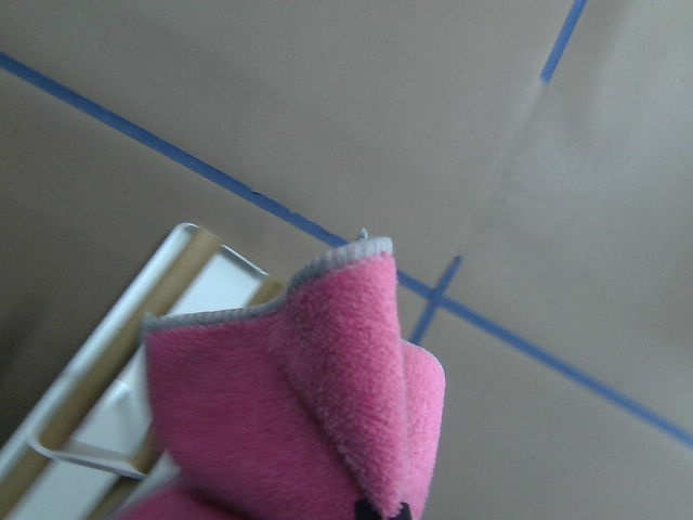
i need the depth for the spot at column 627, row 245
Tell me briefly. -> In this image, the depth of the spot at column 627, row 245 is roughly 441 millimetres.
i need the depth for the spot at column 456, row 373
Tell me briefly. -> In this image, the depth of the spot at column 456, row 373 is roughly 406 millimetres.
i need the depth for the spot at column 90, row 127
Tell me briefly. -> In this image, the depth of the spot at column 90, row 127 is roughly 361 millimetres.
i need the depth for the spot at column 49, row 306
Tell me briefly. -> In this image, the depth of the spot at column 49, row 306 is roughly 350 millimetres.
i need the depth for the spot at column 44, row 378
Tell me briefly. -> In this image, the depth of the spot at column 44, row 378 is roughly 347 millimetres.
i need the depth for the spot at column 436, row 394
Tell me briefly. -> In this image, the depth of the spot at column 436, row 394 is roughly 154 millimetres.
